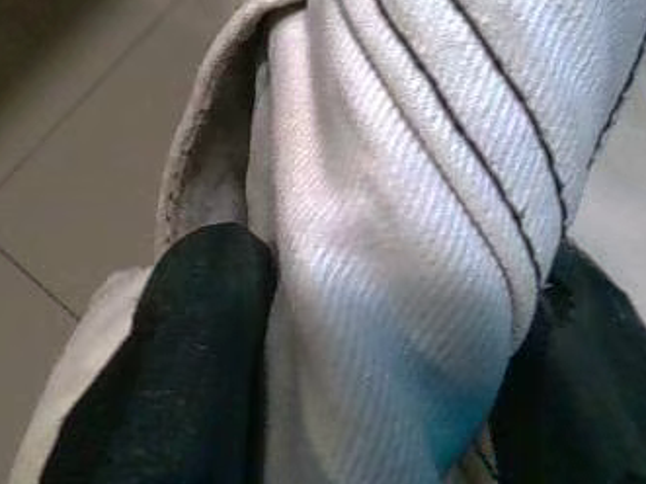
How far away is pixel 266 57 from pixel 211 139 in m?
0.018

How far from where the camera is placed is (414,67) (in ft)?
0.227

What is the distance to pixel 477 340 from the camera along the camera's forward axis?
6.7cm

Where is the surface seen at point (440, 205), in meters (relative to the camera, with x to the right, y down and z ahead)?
(0.010, -0.003, 0.066)

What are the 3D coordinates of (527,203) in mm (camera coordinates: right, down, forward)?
(17, -3, 67)

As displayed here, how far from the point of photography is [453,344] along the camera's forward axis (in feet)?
0.218

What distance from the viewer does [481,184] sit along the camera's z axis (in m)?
0.066

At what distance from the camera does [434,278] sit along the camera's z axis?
2.57 inches

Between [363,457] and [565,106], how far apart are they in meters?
0.035

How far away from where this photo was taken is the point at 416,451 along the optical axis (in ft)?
0.217

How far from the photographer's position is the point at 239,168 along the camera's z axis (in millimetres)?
118

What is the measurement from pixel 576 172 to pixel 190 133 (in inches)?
2.50

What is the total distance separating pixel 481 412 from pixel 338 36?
38 millimetres

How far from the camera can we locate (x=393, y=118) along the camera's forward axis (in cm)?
7.0

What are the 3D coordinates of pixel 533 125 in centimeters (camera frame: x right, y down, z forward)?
(1.8, -1.0, 6.8)

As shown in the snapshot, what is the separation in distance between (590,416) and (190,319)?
3.4 centimetres

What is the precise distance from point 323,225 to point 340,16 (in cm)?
2.2

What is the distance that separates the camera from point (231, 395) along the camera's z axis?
65 mm
